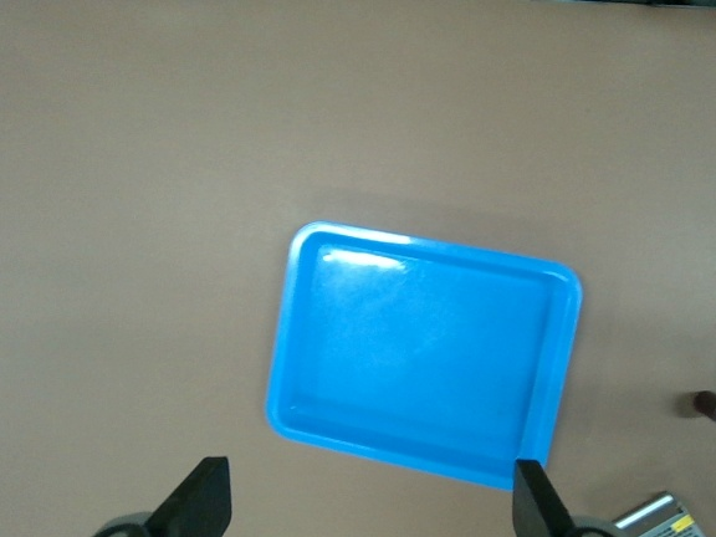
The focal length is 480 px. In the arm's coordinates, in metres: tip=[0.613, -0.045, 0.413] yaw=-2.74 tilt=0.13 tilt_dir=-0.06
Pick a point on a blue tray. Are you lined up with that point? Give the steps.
Blue tray: at (420, 354)
Where the gripper would land: (434, 344)
Error right in the image: about -0.017 m
Error up in the image: about -0.012 m
Image right, in the arm's axes = (cos(yaw), sin(yaw)) = (cos(-2.74), sin(-2.74)) = (-0.920, -0.391)
Image up, in the arm's axes = (-sin(yaw), cos(yaw)) = (0.391, -0.920)
Move = error right * image right + error up * image up = -0.017 * (-0.920, -0.391) + (-0.012) * (0.391, -0.920) = (0.011, 0.018) m
Goal = tip + move = (0.613, -0.045) + (0.011, 0.018) = (0.624, -0.027) m
Length of the move = sqrt(0.011^2 + 0.018^2) = 0.021 m
Lined up (within 0.02 m)? 0.021 >= 0.02, so no
